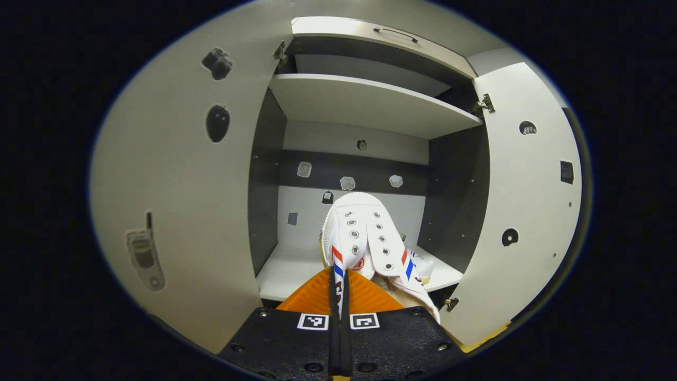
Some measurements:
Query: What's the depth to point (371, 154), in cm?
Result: Somewhere near 47.1 centimeters.
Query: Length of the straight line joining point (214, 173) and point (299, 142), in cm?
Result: Close to 34.7 centimeters.
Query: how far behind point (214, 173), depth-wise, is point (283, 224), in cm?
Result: About 34.9 centimeters further away.
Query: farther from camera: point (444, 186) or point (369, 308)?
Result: Point (444, 186).
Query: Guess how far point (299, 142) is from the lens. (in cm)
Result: Somewhere near 44.2 centimeters.
